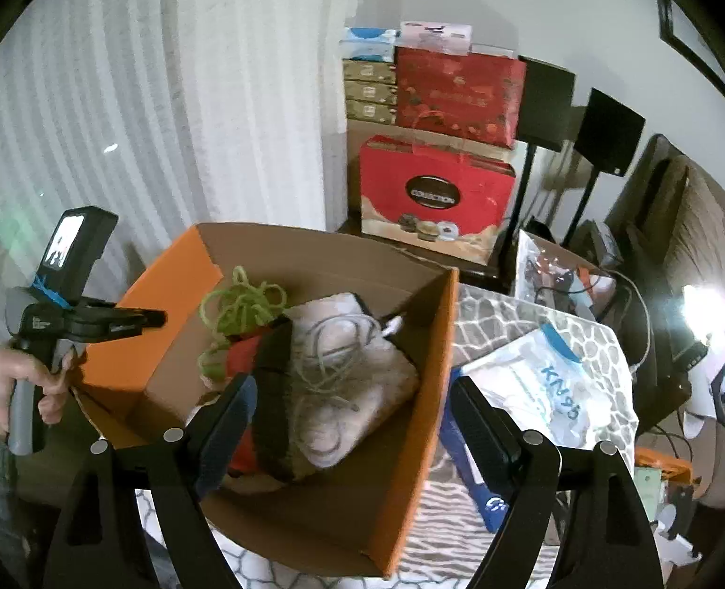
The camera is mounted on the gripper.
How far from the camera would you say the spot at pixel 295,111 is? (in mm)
409 millimetres
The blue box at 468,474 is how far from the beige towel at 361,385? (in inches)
5.0 inches
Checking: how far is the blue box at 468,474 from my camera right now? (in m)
0.203 metres
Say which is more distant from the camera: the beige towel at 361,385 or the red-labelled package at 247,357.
the beige towel
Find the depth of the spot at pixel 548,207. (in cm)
90.7 centimetres
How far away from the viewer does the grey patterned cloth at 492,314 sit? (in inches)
13.0 inches
